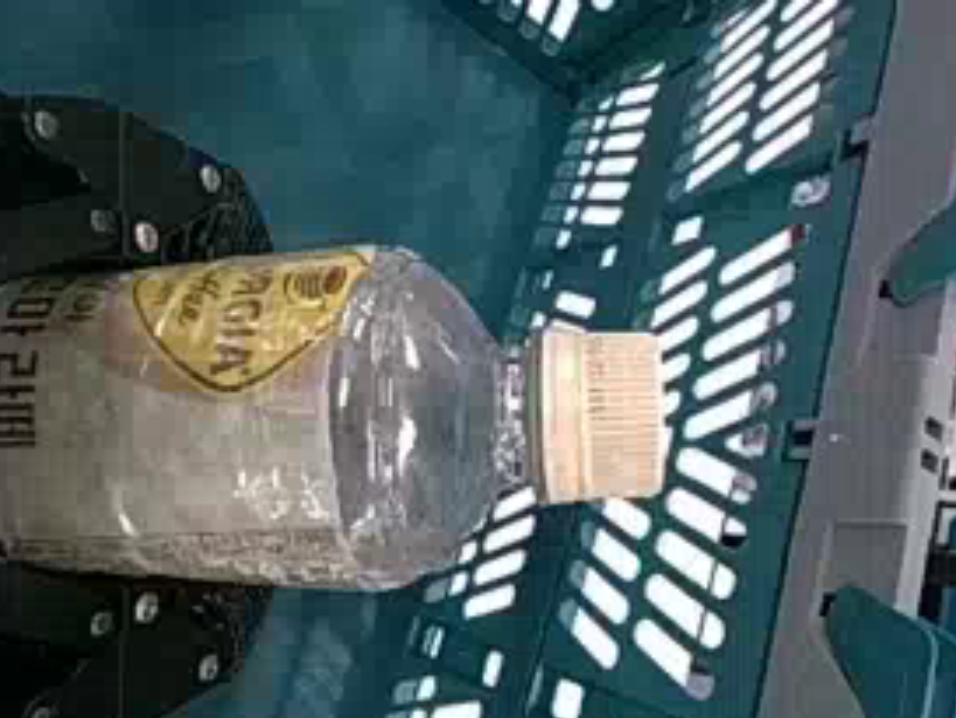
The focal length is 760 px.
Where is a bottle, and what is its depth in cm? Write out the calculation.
Location: (253, 418)
Edges: (290, 257), (290, 583)
Span in pixels = 583 - 257 = 326 px
Physical span: about 5.8 cm
Distance from the camera = focal length * physical span / span in pixels = 760 * 5.8 / 326 = 13.5 cm
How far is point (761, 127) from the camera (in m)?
0.265
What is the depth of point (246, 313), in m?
0.129
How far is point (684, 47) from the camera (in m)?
0.327
